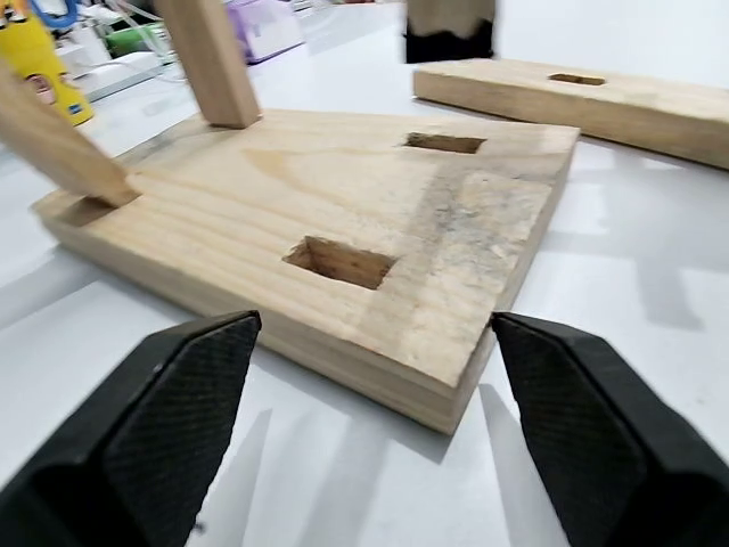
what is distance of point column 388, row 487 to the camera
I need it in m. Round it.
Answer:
around 0.09 meters
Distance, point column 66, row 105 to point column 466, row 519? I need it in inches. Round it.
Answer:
around 22 inches
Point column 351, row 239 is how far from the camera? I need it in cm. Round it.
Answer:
around 12 centimeters
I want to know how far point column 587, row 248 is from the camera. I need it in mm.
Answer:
around 136 millimeters
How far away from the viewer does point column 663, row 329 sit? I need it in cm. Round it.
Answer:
around 11 centimeters
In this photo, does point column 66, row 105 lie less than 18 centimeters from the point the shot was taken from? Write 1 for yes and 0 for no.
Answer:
0
